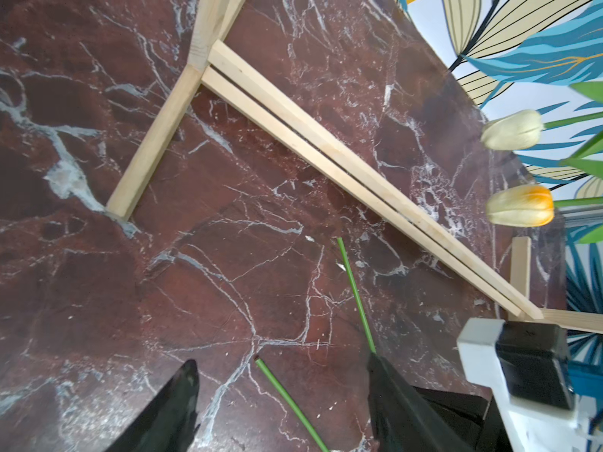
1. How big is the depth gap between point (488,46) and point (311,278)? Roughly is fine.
Approx. 20 cm
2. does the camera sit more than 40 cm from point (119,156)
No
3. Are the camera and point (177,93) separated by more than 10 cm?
Yes
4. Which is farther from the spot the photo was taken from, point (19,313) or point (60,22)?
Point (60,22)
